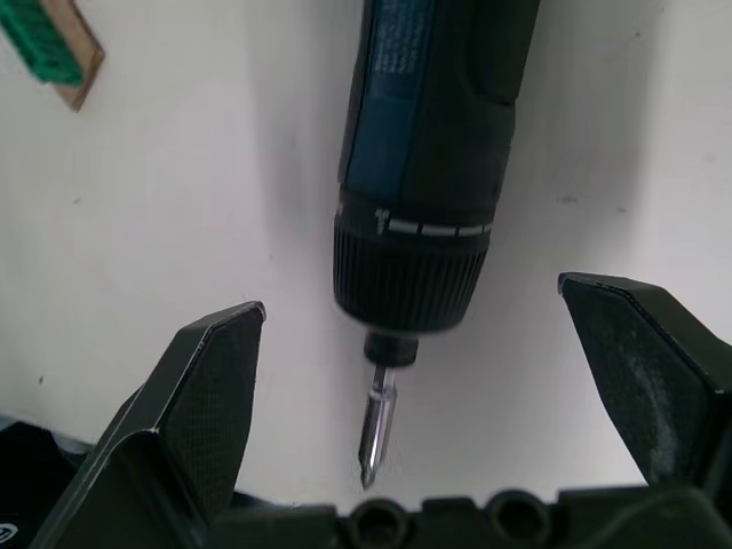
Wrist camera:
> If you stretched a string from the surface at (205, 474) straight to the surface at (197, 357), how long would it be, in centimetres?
1.8 cm.
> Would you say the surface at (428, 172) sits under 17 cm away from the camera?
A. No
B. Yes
B
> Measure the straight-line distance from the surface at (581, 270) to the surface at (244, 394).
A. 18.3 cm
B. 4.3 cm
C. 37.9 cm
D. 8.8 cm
D
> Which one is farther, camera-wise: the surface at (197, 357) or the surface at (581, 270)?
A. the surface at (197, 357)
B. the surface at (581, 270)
B
